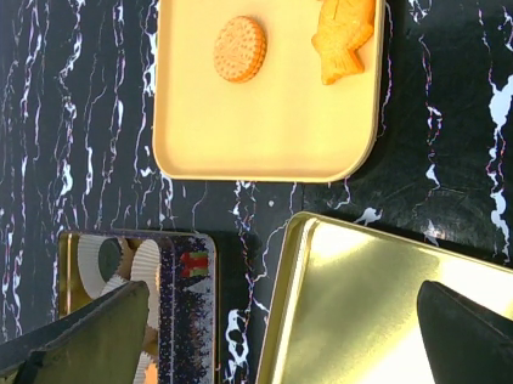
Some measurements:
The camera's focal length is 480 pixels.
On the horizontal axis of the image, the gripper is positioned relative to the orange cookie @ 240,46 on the right.
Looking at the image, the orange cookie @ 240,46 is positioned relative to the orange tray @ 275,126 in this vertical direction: up.
